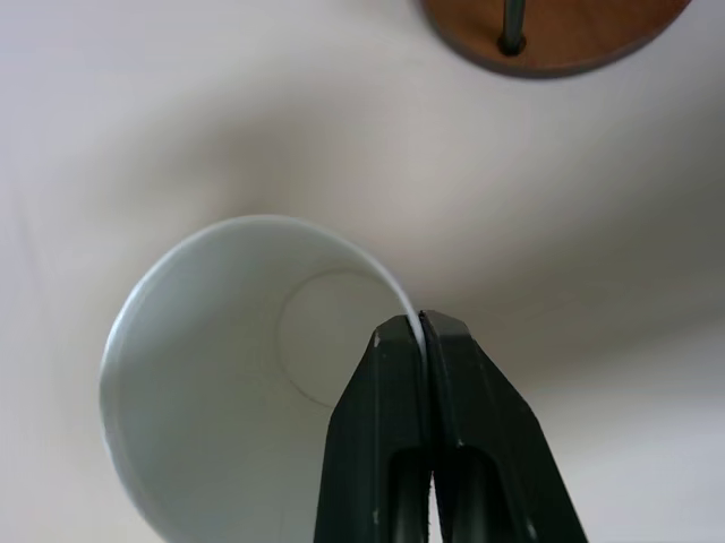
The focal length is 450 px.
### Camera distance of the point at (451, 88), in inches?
6.8 inches.

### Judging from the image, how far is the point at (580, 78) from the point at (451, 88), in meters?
0.047 meters.

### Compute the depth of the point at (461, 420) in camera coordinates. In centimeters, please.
6.3 centimeters.

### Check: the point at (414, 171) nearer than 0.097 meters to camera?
No.

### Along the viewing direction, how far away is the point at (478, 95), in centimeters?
17.1 centimeters.

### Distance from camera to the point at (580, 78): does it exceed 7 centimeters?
Yes.

